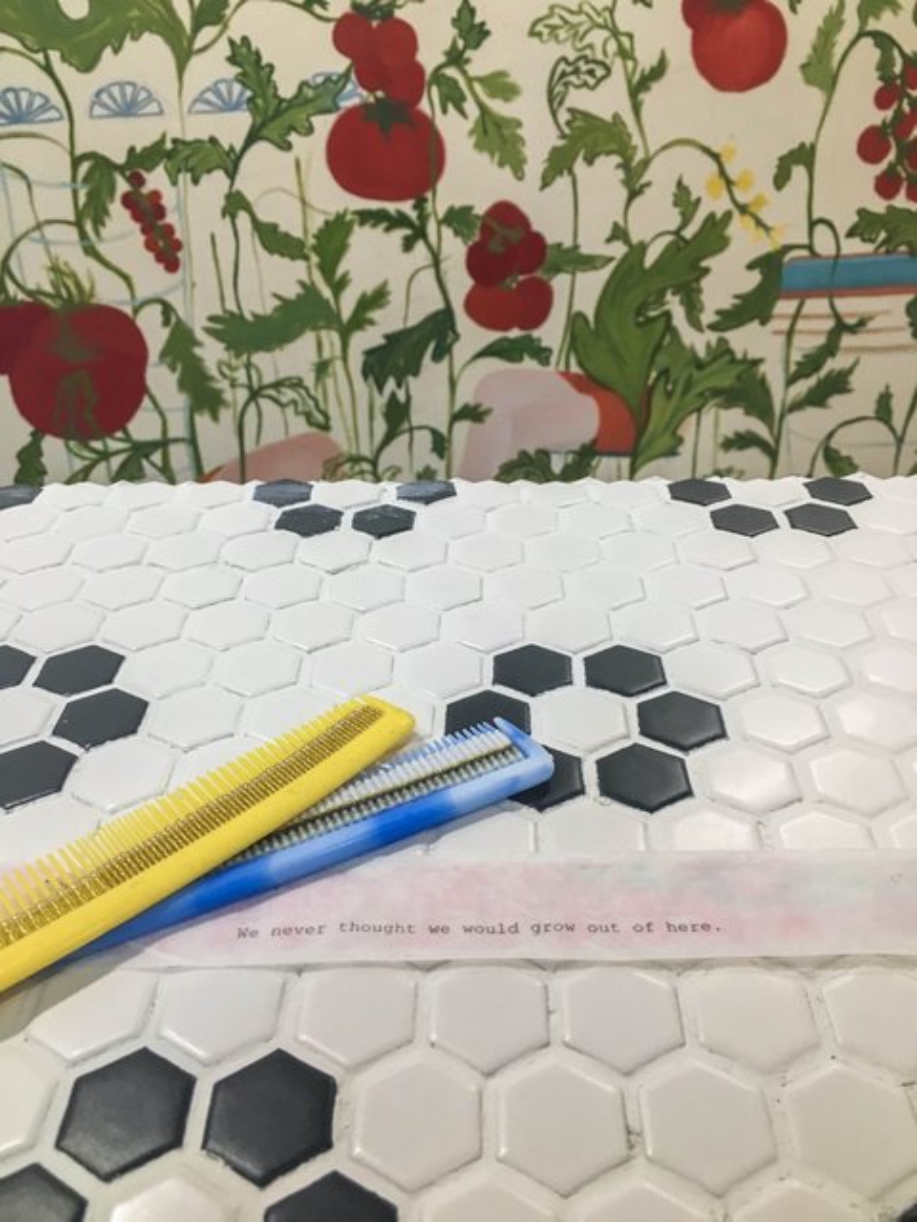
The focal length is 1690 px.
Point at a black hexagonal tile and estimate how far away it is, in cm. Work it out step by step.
Position in the image: (127, 1114)
Endpoints: (69, 1154), (184, 1072)
Size in the image = sqrt((184 - 69)**2 + (1154 - 1072)**2) = 141 px
Actual size ~ 2.7 cm
Distance from the camera = focal length * actual size / size in the image = 1690 * 2.7 / 141 = 32.4 cm
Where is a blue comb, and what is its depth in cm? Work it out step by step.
Position in the image: (362, 821)
Endpoints: (75, 955), (533, 741)
Size in the image = sqrt((533 - 75)**2 + (955 - 741)**2) = 506 px
Actual size ~ 11.5 cm
Distance from the camera = focal length * actual size / size in the image = 1690 * 11.5 / 506 = 38.4 cm
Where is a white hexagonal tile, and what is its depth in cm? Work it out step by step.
Position in the image: (417, 1119)
Endpoints: (369, 1165), (465, 1070)
Size in the image = sqrt((465 - 369)**2 + (1165 - 1070)**2) = 135 px
Actual size ~ 2.6 cm
Distance from the camera = focal length * actual size / size in the image = 1690 * 2.6 / 135 = 32.5 cm
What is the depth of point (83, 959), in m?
0.35
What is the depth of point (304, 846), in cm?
37.3
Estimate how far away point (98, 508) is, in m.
0.54
